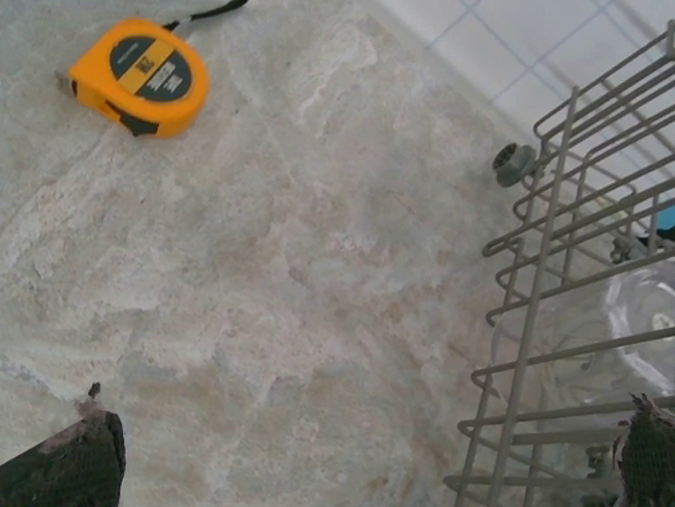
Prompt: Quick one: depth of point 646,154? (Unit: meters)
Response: 0.449 meters

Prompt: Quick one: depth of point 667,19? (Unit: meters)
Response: 0.367 meters

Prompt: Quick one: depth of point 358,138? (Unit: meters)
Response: 0.360 meters

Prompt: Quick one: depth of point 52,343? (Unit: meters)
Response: 0.233 meters

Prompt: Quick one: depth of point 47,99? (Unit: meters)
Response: 0.269 meters

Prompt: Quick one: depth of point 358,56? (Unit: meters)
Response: 0.388 meters

